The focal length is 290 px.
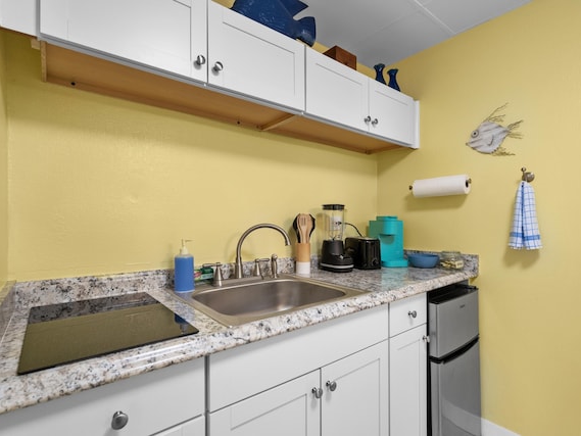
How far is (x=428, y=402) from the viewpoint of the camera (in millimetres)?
1378

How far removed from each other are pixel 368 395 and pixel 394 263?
885mm

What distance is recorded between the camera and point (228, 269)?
1.41m

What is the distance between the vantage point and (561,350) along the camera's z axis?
4.76ft

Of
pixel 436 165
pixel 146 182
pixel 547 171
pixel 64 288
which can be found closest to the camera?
pixel 64 288

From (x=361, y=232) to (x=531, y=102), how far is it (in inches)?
45.8

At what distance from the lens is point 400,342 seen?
4.16 feet

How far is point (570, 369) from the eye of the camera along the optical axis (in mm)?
1423

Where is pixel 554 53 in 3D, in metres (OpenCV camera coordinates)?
(1.31, -0.82, 1.50)

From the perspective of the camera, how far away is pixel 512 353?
5.24 ft

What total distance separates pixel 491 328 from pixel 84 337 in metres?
1.94

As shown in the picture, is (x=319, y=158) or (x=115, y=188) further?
(x=319, y=158)

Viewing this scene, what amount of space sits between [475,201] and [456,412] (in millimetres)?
1120

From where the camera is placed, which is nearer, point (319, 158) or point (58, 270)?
point (58, 270)

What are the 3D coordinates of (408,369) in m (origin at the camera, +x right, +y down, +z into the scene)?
(0.52, 0.67, 1.30)

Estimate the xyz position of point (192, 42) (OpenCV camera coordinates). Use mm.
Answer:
(-350, -624, 1005)

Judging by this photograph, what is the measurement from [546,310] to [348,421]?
1.18 meters

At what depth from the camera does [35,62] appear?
96 centimetres

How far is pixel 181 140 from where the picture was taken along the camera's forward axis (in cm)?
128

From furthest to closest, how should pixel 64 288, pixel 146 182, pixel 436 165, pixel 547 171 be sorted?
pixel 436 165
pixel 547 171
pixel 146 182
pixel 64 288

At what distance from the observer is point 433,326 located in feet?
4.55

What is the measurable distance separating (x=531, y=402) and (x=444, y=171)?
131cm

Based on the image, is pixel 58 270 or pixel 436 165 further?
pixel 436 165
